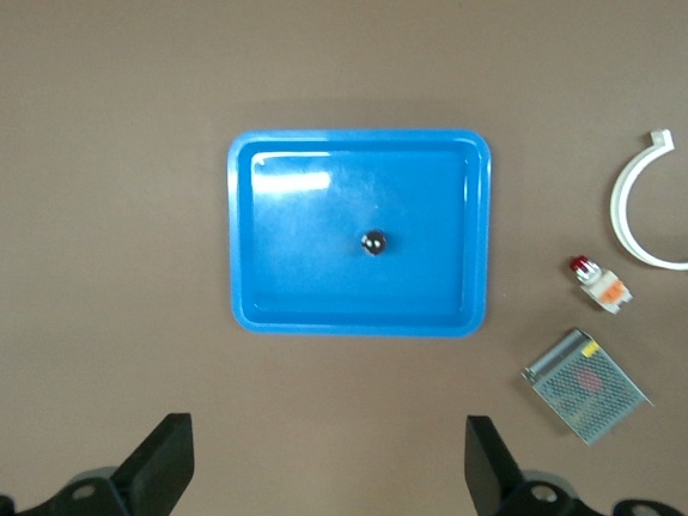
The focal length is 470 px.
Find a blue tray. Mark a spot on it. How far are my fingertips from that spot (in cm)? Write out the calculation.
Where the fingertips would meet: at (328, 441), depth ≈ 16.4 cm
Blue tray: at (358, 228), depth ≈ 62.5 cm
Ahead = object depth − fingertip depth = 62.5 − 16.4 = 46.1 cm
Right of the fingertips ≈ 1.1 cm
Down from the fingertips ≈ -11.3 cm
Distance = √(ahead² + right² + down²) = √(46.1² + 1.1² + (-11.3)²) = 47.5 cm
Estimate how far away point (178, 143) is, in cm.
62.5
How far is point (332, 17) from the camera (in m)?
0.593
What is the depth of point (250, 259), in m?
0.634
